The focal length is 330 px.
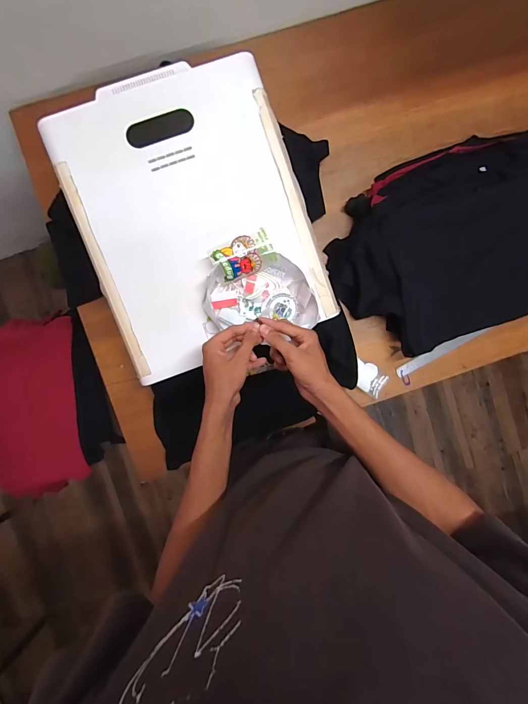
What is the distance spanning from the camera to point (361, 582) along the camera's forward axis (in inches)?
9.78

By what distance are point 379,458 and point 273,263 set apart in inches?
14.31

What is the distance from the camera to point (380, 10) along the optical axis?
0.816 m

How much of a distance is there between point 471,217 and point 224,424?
702 mm

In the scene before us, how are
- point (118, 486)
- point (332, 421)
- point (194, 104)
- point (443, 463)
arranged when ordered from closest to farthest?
point (332, 421) < point (194, 104) < point (118, 486) < point (443, 463)

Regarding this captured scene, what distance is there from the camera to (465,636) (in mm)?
207

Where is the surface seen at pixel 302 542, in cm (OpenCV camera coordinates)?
(3.4, 17.1, 29.7)

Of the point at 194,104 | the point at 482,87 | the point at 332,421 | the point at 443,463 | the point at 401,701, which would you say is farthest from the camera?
the point at 443,463

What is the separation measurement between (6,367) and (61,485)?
459mm

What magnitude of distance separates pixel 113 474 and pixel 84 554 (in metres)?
0.462

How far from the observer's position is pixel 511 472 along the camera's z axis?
5.605 ft

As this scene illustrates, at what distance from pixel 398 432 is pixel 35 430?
1515 mm

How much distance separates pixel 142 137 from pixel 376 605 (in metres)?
0.734

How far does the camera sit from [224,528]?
1.190ft

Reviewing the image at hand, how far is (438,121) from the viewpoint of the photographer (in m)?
0.787

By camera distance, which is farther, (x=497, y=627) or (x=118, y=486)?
(x=118, y=486)

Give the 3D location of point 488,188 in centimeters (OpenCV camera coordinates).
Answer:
(49.1, -35.7, 72.4)

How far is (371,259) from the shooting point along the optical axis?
0.698m

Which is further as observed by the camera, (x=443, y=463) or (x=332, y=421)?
(x=443, y=463)

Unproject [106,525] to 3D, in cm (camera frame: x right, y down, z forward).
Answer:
(-73.2, 80.4, 153.5)

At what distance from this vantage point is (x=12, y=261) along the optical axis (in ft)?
5.000

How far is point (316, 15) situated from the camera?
0.798 meters

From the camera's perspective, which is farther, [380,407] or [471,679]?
[380,407]
